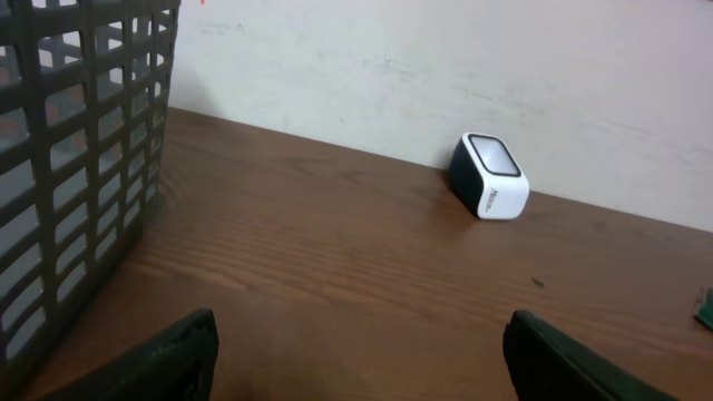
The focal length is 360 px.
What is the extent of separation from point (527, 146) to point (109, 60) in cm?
62.0

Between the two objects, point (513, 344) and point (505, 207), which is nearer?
point (513, 344)

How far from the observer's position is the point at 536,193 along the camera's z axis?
26.85 inches

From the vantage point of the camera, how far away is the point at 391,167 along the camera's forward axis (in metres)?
0.60

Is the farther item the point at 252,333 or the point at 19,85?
the point at 252,333

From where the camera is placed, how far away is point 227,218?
385 mm

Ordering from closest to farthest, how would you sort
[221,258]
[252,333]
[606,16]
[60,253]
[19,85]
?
[19,85], [60,253], [252,333], [221,258], [606,16]

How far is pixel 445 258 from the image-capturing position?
427 mm

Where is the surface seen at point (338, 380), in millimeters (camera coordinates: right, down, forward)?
(-16, 131, 264)

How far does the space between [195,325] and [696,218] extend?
969mm

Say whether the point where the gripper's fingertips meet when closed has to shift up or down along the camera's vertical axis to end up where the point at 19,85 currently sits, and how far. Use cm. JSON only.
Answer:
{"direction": "up", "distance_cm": 7.6}

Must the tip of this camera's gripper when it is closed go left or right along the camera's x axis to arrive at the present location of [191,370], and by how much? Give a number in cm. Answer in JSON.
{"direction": "left", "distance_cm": 3.9}

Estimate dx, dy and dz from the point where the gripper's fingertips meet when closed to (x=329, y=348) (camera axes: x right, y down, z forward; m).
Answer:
(-0.023, 0.082, 0.189)

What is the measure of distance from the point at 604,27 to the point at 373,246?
0.48 m

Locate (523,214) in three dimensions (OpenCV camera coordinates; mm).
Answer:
(265, 22, 584)

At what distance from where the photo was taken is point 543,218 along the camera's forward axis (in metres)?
0.59

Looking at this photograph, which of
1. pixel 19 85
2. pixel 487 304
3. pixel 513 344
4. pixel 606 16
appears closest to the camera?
pixel 513 344

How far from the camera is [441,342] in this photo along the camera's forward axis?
1.048 ft

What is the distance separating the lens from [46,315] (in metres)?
0.20

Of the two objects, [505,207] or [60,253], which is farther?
[505,207]

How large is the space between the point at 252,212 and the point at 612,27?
58.2cm

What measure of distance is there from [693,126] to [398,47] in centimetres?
53.7

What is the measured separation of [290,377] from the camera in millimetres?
257

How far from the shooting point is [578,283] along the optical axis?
1.498 feet

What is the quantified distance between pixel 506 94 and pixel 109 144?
0.55 m

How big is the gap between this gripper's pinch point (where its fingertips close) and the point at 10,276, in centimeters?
17.5

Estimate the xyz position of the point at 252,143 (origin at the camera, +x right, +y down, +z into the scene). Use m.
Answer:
(-0.162, -0.087, 0.546)
